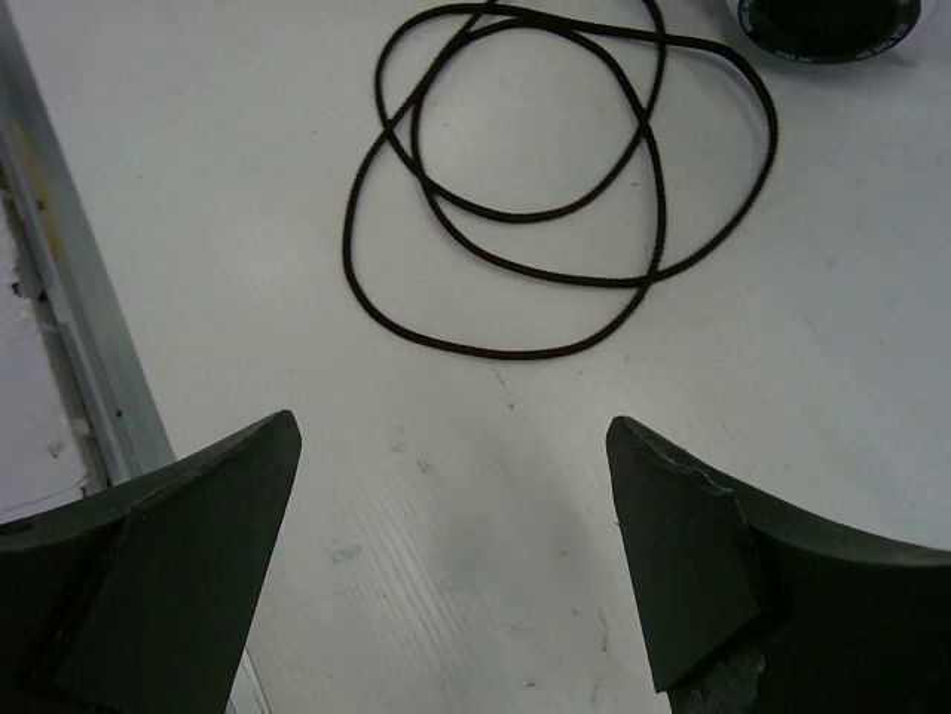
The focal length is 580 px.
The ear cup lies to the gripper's right.
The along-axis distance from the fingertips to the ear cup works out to 218 millimetres.
